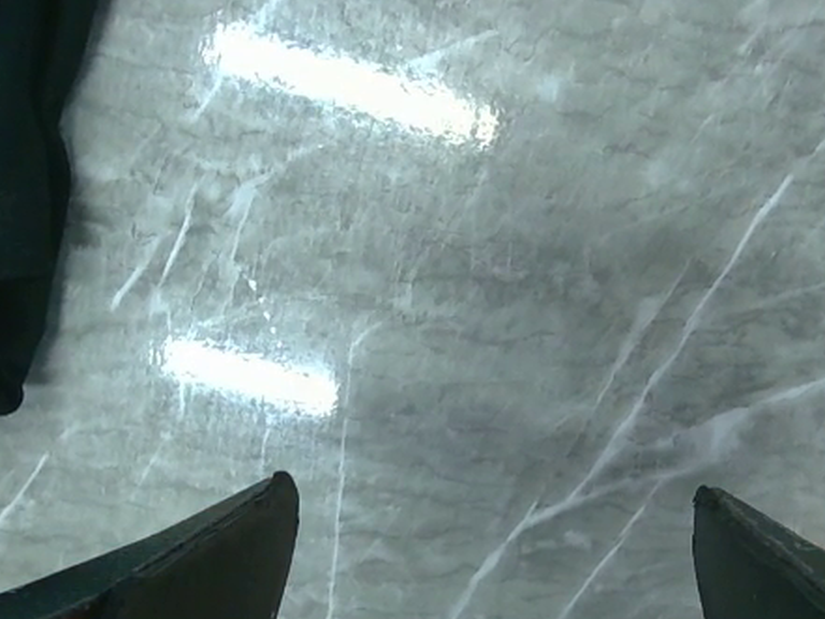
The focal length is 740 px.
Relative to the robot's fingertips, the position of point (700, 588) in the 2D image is lower.
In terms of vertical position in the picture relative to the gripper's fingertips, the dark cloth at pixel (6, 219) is further up.
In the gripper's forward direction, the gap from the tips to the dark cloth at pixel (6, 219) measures 6 cm.
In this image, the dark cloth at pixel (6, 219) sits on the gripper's left.
